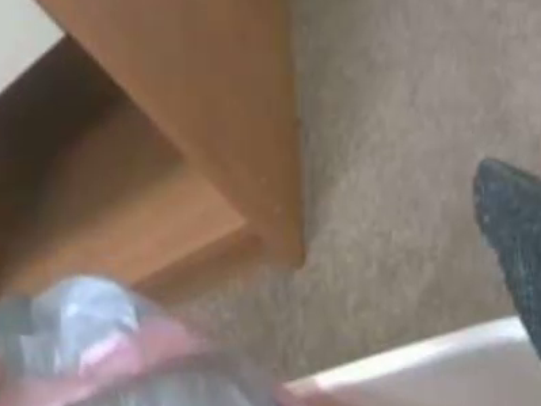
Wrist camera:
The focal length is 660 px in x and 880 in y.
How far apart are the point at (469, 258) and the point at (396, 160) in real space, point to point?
~101 mm
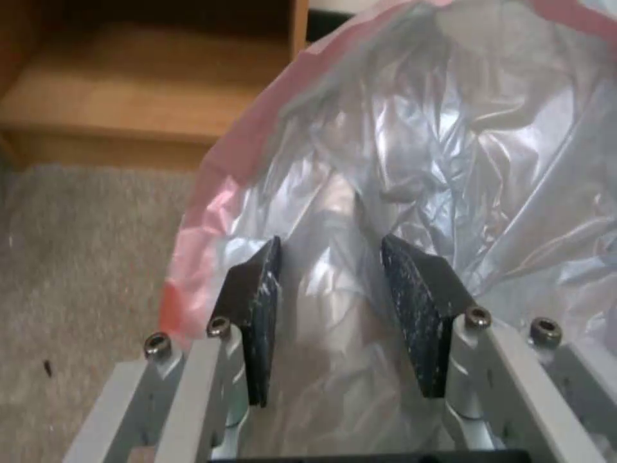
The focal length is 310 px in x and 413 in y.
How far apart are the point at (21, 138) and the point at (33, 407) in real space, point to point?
~273 mm
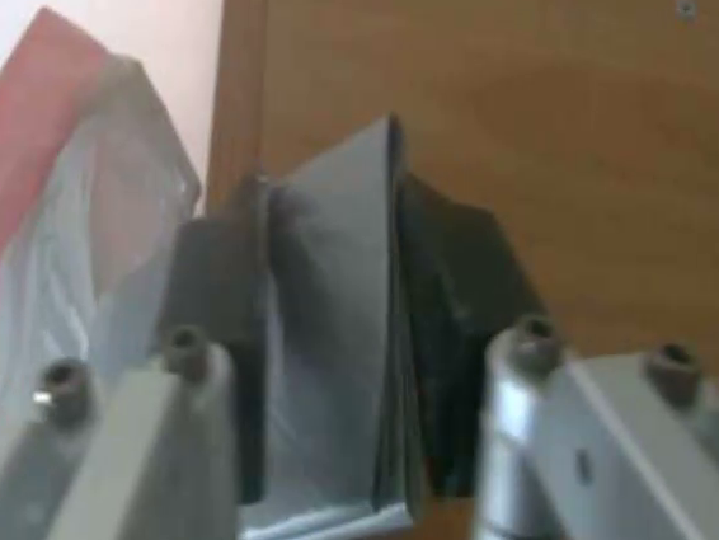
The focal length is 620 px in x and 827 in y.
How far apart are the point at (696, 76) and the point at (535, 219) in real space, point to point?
~86 mm
